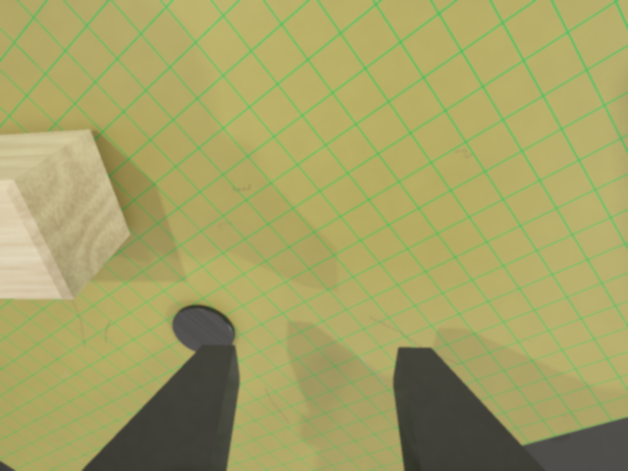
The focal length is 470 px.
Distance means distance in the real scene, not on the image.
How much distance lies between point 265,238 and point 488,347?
6.6 centimetres

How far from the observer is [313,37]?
9.0 centimetres

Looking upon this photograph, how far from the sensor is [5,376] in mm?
167

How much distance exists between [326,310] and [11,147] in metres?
0.083

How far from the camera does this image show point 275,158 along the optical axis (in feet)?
0.344

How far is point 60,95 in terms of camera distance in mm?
105

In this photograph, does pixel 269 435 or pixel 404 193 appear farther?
pixel 269 435

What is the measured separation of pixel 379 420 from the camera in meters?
0.149

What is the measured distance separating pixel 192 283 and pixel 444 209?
6.9 cm

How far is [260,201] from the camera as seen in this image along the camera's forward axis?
11.2cm

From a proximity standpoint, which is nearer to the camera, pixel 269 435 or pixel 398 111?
pixel 398 111

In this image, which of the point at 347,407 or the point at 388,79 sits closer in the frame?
the point at 388,79

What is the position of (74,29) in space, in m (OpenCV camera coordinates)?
(-0.049, -0.042, 0.096)

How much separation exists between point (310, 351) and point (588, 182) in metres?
0.083

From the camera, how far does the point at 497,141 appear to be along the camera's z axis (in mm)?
95

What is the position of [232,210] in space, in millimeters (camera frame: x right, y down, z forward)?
(-20, -6, 114)

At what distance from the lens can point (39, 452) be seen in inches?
7.63
